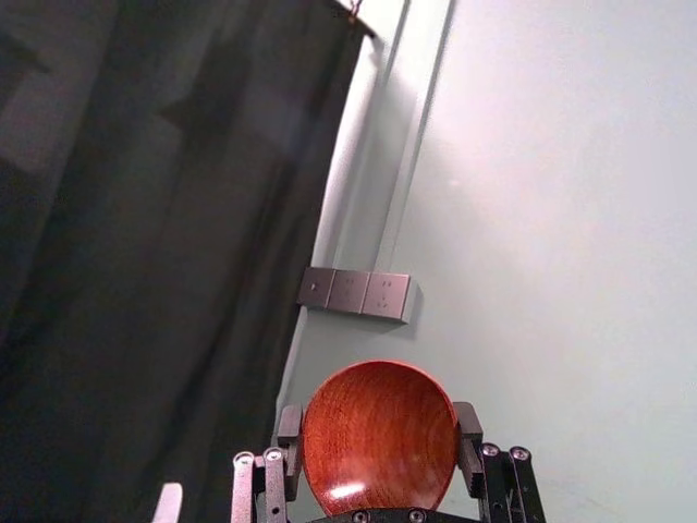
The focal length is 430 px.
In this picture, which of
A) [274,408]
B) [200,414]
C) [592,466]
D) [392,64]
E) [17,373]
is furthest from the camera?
[392,64]

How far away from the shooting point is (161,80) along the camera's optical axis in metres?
0.774

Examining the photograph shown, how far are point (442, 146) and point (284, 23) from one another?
0.447 m

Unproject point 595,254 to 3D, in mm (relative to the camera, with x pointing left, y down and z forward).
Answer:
(-399, -13, 686)

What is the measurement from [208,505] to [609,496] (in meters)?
0.701

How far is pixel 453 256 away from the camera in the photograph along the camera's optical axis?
81.9 cm

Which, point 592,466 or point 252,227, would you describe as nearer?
point 592,466

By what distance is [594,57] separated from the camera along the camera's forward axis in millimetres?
787

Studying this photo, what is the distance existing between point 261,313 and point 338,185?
1.127 ft

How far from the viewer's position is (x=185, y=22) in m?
0.802

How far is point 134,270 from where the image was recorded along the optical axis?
2.502 ft

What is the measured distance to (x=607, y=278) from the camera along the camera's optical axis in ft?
2.184

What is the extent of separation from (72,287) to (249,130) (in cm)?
44.7

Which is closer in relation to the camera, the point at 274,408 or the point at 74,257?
the point at 74,257

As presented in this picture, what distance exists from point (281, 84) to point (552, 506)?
0.927 meters

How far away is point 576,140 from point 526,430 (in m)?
0.507

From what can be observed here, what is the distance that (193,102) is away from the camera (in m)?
0.817

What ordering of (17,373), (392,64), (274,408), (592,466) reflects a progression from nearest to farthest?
(592,466), (17,373), (274,408), (392,64)

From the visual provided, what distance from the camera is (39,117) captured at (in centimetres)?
65.6

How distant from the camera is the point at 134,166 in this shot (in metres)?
0.750

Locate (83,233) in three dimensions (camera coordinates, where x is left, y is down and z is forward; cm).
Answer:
(43.8, -4.8, 70.6)

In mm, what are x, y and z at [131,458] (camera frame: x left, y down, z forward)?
(394, 356, 773)

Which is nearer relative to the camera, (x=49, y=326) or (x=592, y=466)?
(x=592, y=466)
